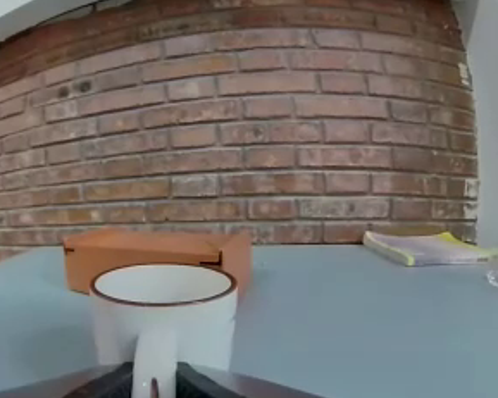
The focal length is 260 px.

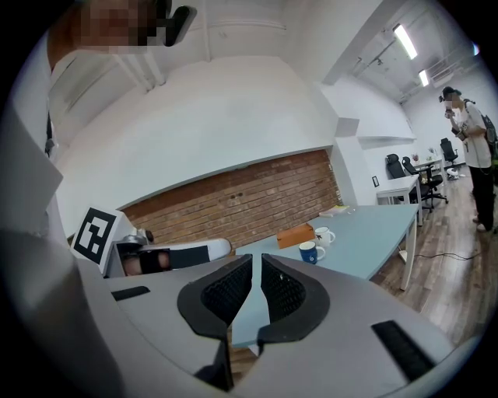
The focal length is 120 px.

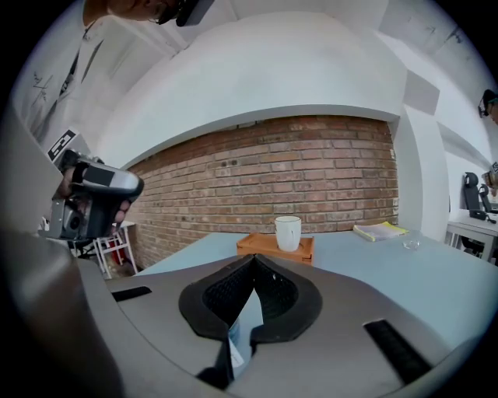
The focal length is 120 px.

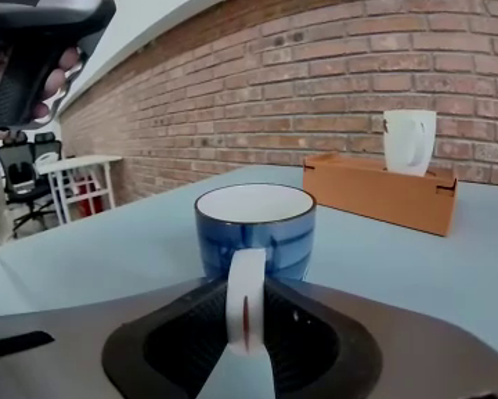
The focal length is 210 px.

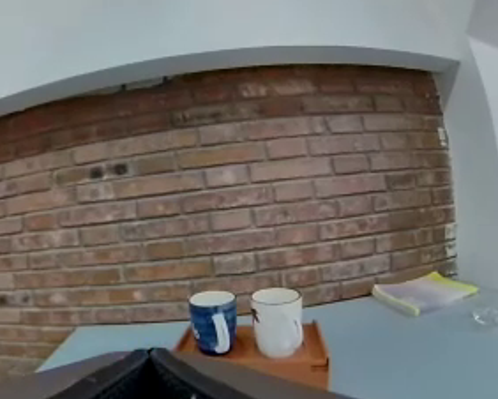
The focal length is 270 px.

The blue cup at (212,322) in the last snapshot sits 37.4 cm from the camera.
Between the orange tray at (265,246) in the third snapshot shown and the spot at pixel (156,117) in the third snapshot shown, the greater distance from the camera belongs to the spot at pixel (156,117) in the third snapshot shown.
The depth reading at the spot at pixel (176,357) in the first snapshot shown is 9.0 cm.
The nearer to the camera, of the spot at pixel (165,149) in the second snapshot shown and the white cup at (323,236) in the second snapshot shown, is the white cup at (323,236) in the second snapshot shown.
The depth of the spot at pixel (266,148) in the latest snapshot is 73.1 cm.
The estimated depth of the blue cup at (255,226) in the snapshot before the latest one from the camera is 11.3 cm.
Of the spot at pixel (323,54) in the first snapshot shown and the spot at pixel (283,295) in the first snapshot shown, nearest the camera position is the spot at pixel (283,295) in the first snapshot shown.
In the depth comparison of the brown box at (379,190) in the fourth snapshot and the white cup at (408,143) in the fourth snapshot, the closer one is the white cup.
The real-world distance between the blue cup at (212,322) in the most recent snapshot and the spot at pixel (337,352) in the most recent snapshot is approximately 28.8 cm.
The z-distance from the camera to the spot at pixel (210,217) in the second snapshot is 96.6 cm.
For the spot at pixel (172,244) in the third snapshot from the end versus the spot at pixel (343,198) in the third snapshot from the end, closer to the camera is the spot at pixel (343,198) in the third snapshot from the end.
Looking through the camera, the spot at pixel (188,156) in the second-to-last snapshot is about 98.8 cm away.
